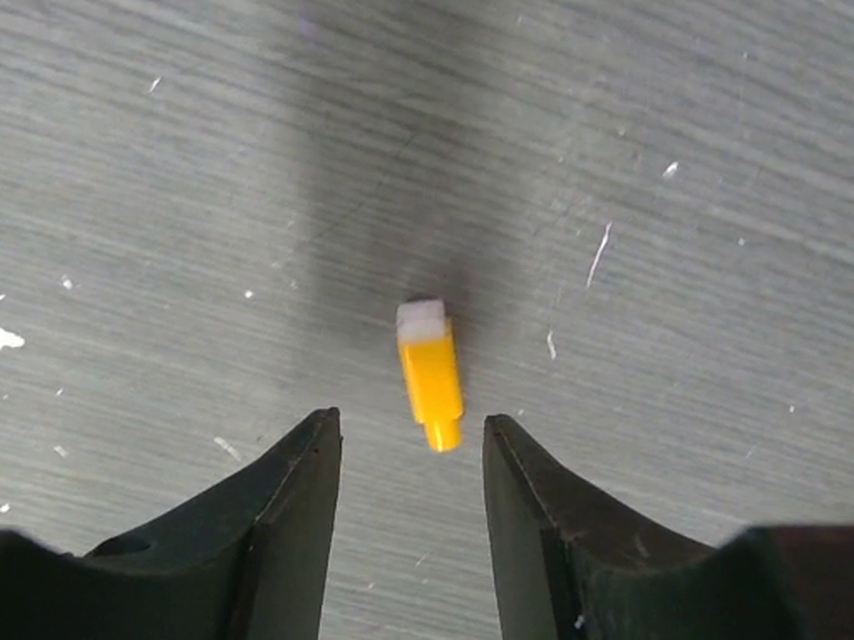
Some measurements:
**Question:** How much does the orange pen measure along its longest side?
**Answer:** 0.042 meters

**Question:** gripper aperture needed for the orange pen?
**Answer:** 0.013 meters

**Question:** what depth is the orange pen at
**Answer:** 0.160 meters

